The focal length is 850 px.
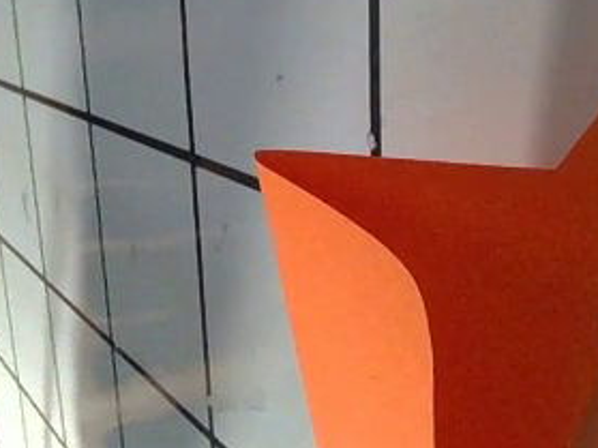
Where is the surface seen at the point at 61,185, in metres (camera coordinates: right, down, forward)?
(-0.110, -0.018, 0.414)

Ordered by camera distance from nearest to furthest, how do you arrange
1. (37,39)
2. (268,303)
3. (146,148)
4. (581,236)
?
(581,236)
(268,303)
(146,148)
(37,39)

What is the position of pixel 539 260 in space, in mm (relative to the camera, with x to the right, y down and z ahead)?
(33, 5, 113)

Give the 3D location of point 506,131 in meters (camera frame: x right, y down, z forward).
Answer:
(0.038, -0.017, 0.152)

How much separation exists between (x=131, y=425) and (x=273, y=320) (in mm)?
162

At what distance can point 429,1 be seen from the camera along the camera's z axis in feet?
0.539

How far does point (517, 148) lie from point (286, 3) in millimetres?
85

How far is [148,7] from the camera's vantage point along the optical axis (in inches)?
11.25

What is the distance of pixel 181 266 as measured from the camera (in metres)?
0.302

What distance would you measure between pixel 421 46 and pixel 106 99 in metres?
0.197

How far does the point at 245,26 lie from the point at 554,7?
4.39 inches

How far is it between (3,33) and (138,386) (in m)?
0.207

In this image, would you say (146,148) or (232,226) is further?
(146,148)

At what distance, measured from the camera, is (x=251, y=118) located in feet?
0.778

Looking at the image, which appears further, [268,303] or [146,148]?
[146,148]

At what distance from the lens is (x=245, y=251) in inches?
10.09

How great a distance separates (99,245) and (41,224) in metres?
0.092

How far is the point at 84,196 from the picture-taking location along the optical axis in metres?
0.383

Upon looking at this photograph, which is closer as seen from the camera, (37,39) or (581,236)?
(581,236)

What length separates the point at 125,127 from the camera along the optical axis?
0.326 meters

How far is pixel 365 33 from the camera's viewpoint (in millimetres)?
185

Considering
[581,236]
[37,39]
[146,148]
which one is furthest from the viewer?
[37,39]

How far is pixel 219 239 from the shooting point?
0.270m
